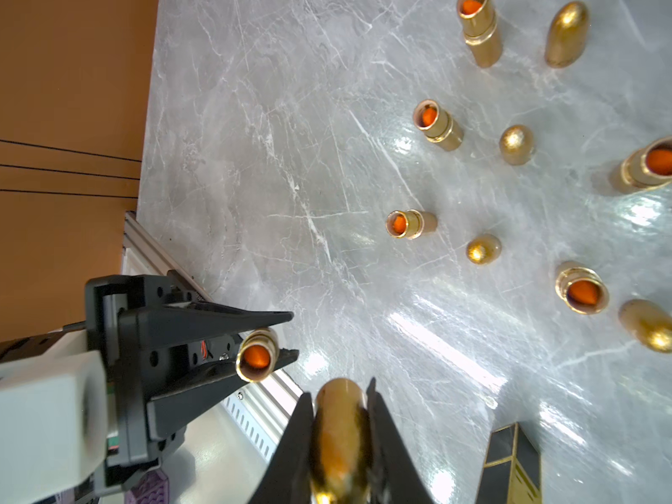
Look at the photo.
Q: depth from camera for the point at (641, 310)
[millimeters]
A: Approximately 146 millimeters.
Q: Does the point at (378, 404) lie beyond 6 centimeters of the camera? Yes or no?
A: Yes.
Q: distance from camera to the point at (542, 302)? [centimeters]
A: Approximately 18.6 centimeters.
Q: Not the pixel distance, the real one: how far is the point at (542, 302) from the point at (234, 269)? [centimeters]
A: Approximately 33.9 centimeters.
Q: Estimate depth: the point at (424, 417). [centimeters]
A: Approximately 24.2 centimeters.
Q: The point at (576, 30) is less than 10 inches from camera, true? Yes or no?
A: Yes.
